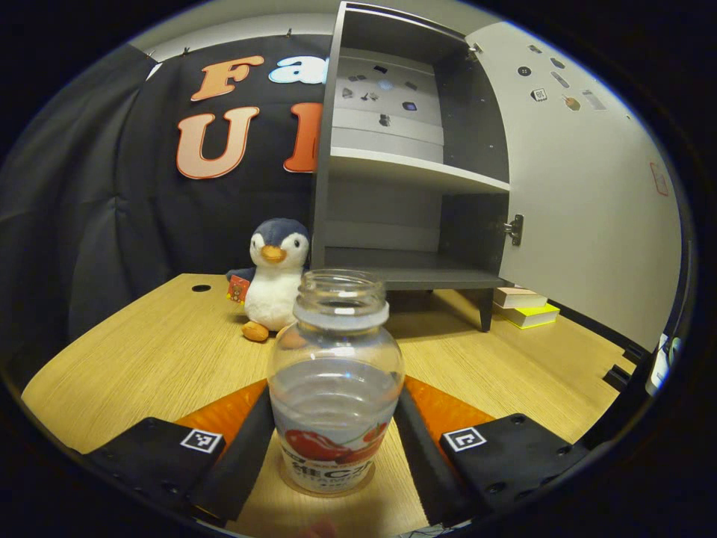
What is the Euclidean distance between the spot at x=493, y=386 and the bottle at pixel x=334, y=381? A rough figure will do.
338 mm

I'm trying to figure out if the bottle at pixel x=334, y=381 or the table at pixel x=155, y=359 is closer to the camera. Which?
the bottle

Can you tell me whether the spot at x=500, y=123 or the spot at x=217, y=125 is closer to the camera?
the spot at x=500, y=123

